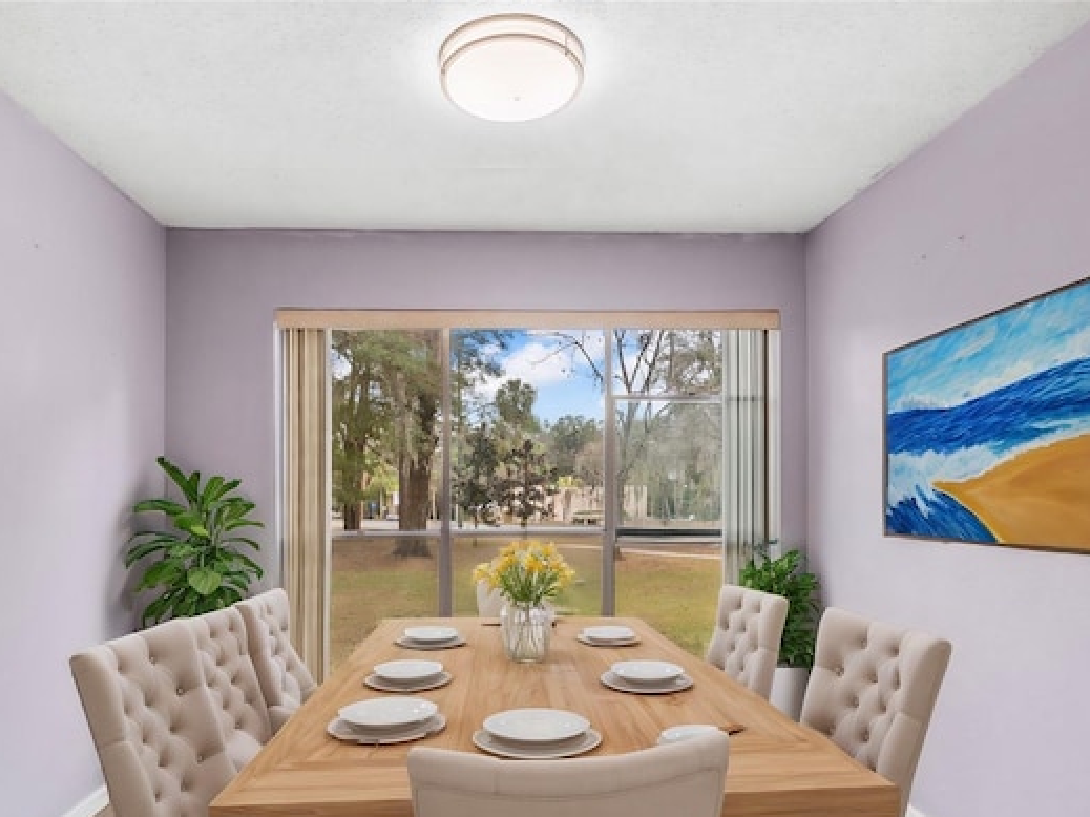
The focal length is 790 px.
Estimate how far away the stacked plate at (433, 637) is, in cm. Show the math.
Opposite edges: (396, 639), (464, 639)
Physical span ≈ 23.2 cm
Apparent span = 464 - 396 = 68 px
Depth = focal length · physical span / apparent span = 790 · 23.2 / 68 = 269.5 cm
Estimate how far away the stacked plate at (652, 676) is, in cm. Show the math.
Opposite edges: (601, 679), (692, 679)
Physical span ≈ 24.3 cm
Apparent span = 692 - 601 = 91 px
Depth = focal length · physical span / apparent span = 790 · 24.3 / 91 = 211.0 cm
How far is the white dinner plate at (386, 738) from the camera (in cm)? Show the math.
Opposite edges: (326, 731), (446, 727)
Physical span ≈ 25.5 cm
Apparent span = √((446 - 326)² + (731 - 727)²) = 120 px
Depth = focal length · physical span / apparent span = 790 · 25.5 / 120 = 167.9 cm
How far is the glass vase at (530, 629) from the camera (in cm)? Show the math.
Opposite edges: (527, 606), (527, 663)
Physical span ≈ 17.2 cm
Apparent span = 663 - 606 = 57 px
Depth = focal length · physical span / apparent span = 790 · 17.2 / 57 = 238.4 cm
